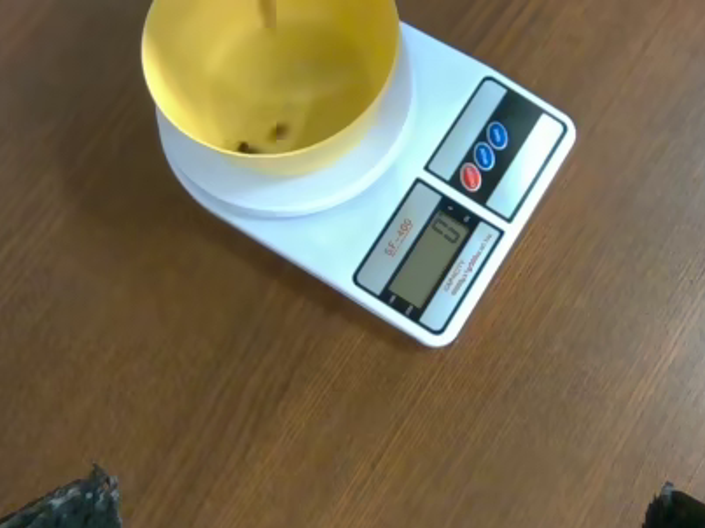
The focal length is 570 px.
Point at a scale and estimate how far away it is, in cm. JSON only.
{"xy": [397, 224], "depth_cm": 30.4}
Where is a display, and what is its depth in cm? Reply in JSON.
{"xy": [417, 278], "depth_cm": 30.1}
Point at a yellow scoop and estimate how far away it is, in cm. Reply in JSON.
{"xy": [266, 88], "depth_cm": 30.3}
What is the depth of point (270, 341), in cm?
31.6
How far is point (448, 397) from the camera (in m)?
0.306
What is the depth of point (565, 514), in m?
0.291
